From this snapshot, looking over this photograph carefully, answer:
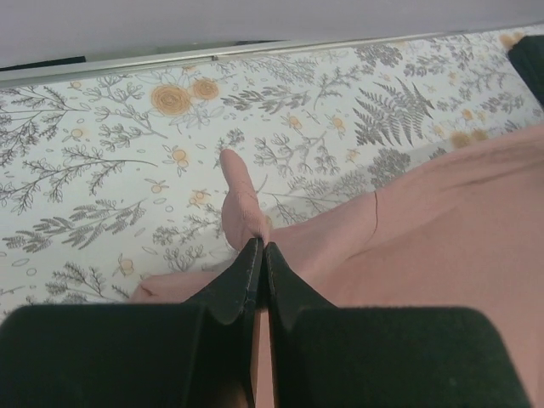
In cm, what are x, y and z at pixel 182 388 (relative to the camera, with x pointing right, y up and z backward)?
(-0.7, -1.6, -2.9)

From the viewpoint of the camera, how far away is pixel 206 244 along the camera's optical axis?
305 mm

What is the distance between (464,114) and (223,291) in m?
0.520

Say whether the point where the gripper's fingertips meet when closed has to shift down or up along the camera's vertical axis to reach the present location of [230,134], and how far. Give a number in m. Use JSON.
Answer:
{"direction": "up", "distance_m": 0.094}

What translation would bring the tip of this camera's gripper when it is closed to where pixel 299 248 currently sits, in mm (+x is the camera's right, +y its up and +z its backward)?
(32, -19, -148)

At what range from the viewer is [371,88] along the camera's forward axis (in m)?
0.441

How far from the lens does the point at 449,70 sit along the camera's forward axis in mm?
507

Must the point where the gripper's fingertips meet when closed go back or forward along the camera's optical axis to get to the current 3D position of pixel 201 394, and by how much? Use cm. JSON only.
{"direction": "back", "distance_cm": 11.4}

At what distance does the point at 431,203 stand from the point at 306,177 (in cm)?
14.4

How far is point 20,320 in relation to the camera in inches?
1.31

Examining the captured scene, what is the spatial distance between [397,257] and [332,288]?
0.085 metres

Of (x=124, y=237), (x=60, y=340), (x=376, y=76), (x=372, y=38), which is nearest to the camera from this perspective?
(x=60, y=340)

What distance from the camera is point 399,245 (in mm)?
355

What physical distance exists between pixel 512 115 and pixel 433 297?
361 millimetres

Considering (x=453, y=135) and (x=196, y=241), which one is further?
(x=453, y=135)

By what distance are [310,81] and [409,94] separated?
0.494ft

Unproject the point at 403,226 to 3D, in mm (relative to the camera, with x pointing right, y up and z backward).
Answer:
(148, -21, -356)

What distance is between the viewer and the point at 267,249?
5.13 inches

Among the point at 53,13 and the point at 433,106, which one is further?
the point at 433,106

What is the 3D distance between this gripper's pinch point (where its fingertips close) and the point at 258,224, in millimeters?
12

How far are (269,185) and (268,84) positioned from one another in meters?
0.131

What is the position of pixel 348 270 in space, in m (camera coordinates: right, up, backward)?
(0.083, -0.063, -0.329)

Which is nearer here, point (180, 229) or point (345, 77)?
point (180, 229)

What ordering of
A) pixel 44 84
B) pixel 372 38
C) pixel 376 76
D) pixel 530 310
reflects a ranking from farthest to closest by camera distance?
1. pixel 372 38
2. pixel 376 76
3. pixel 530 310
4. pixel 44 84

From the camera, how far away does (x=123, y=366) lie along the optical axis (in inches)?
1.18

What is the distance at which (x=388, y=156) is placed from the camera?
40.8 centimetres

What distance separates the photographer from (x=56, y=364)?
30 millimetres
